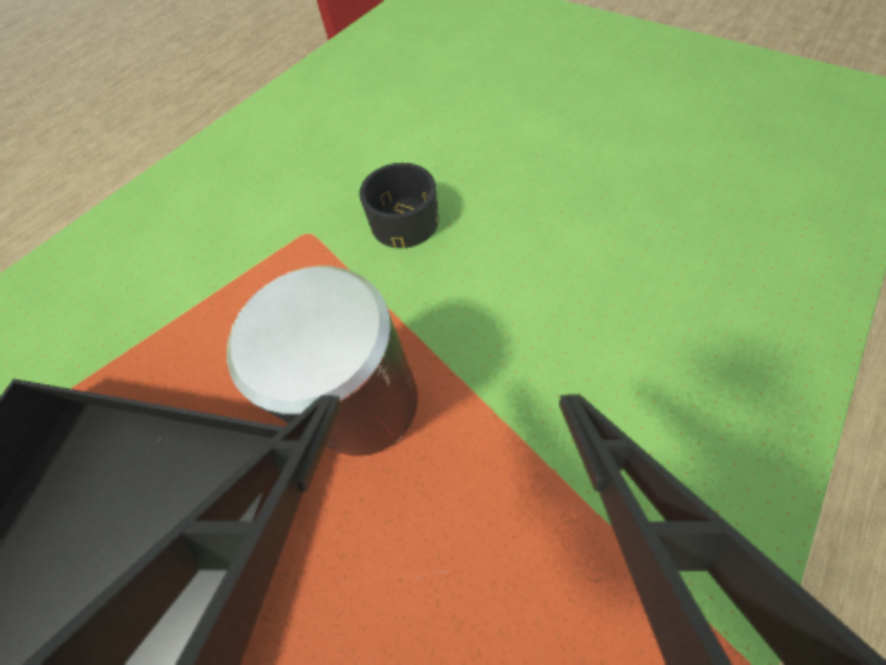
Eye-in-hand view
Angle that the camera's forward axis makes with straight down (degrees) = 28
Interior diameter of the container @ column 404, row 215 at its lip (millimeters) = 54
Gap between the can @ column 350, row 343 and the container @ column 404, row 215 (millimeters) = 99
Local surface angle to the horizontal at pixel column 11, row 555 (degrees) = 0
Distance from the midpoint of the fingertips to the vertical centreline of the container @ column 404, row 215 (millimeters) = 210
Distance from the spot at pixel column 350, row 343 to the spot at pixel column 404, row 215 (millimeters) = 163
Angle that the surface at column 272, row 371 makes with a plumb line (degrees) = 90
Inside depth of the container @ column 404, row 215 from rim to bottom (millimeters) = 34
